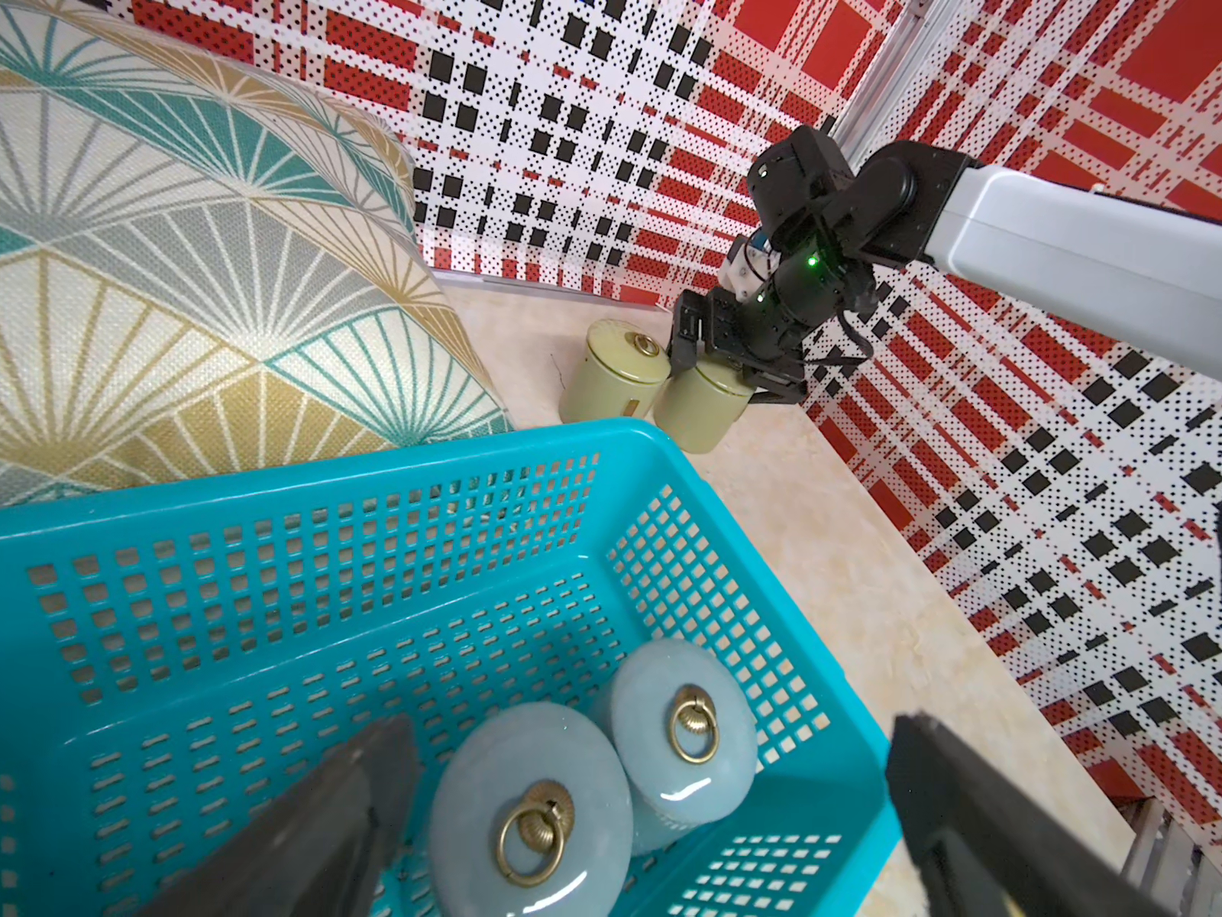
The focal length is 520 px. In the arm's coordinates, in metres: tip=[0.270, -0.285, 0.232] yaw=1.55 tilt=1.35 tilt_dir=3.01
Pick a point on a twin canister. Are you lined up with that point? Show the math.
Twin canister: at (682, 730)
Where the gripper would land if it went straight down: (480, 900)
Error right in the image ≈ 0.077 m
Error up in the image ≈ 0.062 m
Image right, in the arm's axes = (cos(yaw), sin(yaw)) = (cos(1.55), sin(1.55)) = (0.021, 1.000)
Image up, in the arm's axes = (-sin(yaw), cos(yaw)) = (-1.000, 0.021)
Move = error right * image right + error up * image up = 0.077 * (0.021, 1.000) + 0.062 * (-1.000, 0.021) = (-0.060, 0.078) m
Goal = tip + move = (0.270, -0.285) + (-0.060, 0.078) = (0.210, -0.207) m
Length of the move = sqrt((-0.060)^2 + 0.078^2) = 0.098 m
Lined up (within 0.02 m)? 0.098 >= 0.02, so no
